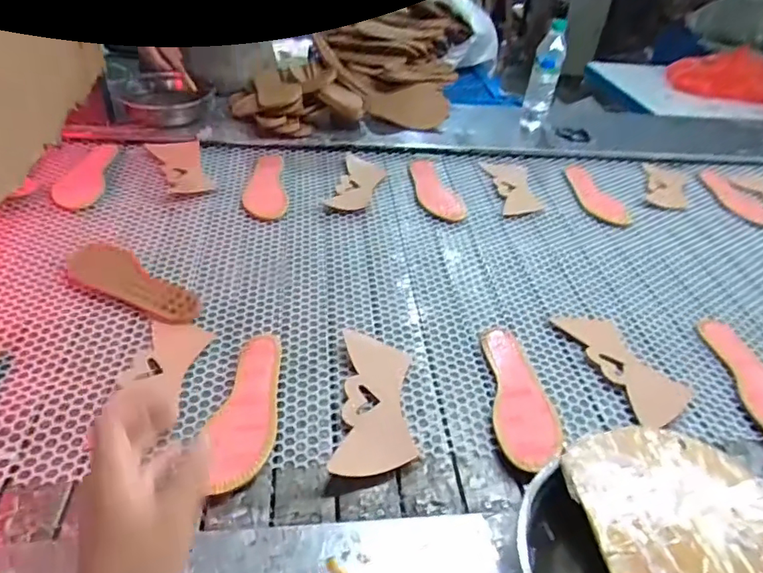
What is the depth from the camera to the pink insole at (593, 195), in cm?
108.9
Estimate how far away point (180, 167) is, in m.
1.00
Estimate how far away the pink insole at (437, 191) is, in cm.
103.8
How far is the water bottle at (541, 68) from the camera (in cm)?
121.6
